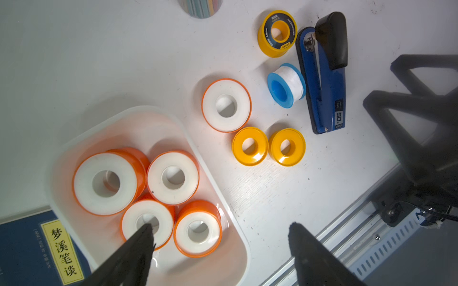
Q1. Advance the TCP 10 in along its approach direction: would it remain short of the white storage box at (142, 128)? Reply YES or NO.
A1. NO

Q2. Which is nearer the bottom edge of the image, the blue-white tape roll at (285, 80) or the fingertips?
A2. the fingertips

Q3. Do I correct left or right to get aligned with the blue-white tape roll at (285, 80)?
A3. right

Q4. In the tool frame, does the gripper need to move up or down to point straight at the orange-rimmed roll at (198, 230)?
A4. down

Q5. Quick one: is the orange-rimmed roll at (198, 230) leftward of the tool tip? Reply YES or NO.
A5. YES

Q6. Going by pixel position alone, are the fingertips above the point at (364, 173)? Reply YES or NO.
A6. NO

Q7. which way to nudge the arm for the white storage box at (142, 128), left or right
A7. left

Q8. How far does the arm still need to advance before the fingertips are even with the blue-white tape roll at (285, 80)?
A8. approx. 15.3 cm

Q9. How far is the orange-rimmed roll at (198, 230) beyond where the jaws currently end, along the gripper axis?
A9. approx. 10.4 cm

